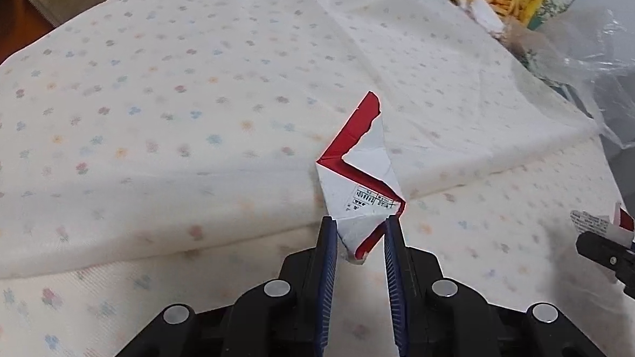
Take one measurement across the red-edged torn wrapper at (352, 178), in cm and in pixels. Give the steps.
Actual size ≈ 3.3 cm
Endpoints: (322, 187), (392, 168)
Size in the image = sqrt((392 - 322)^2 + (187 - 168)^2) = 73 px
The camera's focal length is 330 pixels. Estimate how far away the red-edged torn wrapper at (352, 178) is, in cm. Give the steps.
Distance = focal length * actual size / size in the image = 330 * 3.3 / 73 = 14.9 cm
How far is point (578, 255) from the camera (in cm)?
24.2
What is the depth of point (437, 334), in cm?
6.8
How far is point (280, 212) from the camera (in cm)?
15.4
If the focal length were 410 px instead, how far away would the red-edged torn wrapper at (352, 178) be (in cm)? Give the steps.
Distance = focal length * actual size / size in the image = 410 * 3.3 / 73 = 18.5 cm
